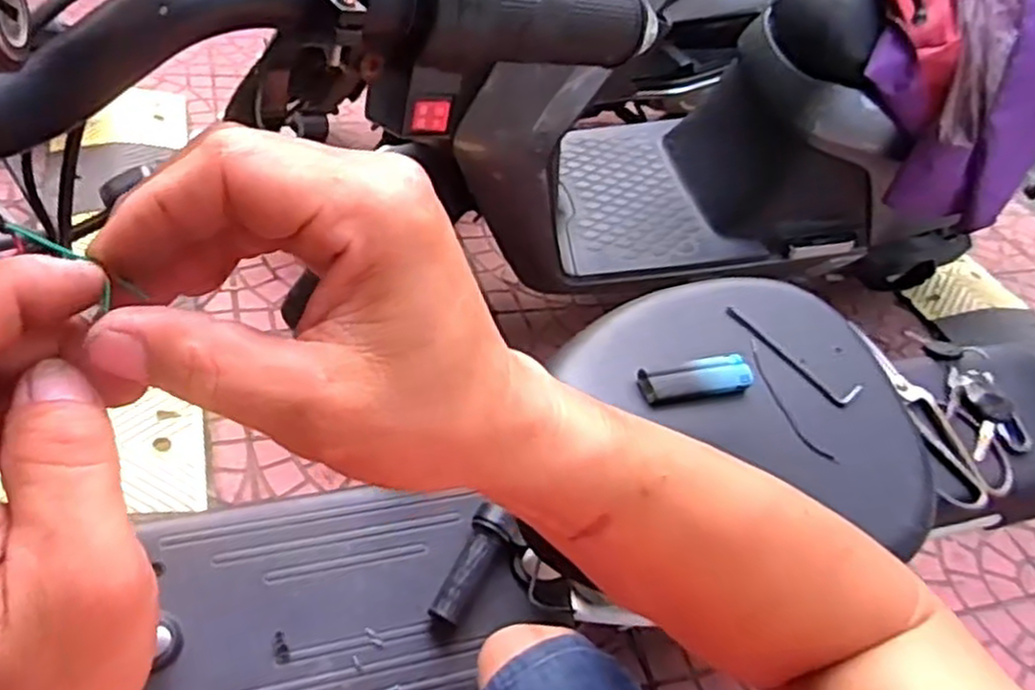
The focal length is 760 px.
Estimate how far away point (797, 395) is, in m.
0.502
